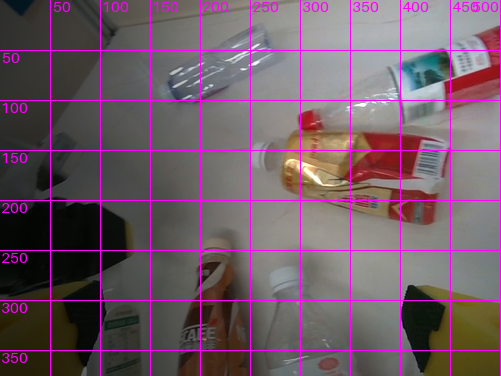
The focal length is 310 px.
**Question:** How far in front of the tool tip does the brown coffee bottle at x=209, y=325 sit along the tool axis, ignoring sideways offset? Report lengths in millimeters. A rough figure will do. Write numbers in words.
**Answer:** one hundred nine millimetres

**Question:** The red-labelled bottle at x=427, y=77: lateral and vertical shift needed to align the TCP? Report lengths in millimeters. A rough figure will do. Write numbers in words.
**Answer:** one hundred fifty-five millimetres to the right; thirty-eight millimetres up

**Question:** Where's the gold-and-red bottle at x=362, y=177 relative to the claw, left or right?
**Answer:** right

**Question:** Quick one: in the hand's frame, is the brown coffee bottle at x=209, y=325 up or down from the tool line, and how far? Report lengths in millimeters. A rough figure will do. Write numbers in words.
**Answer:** one hundred forty-seven millimetres down

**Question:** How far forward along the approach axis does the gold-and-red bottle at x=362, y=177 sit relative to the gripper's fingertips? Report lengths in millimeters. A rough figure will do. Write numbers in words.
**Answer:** one hundred sixty-seven millimetres

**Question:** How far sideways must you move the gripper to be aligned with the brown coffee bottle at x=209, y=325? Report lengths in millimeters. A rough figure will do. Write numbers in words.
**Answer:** thirty-five millimetres to the left

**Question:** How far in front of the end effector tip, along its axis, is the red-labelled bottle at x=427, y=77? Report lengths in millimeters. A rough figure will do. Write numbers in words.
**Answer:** two hundred nineteen millimetres

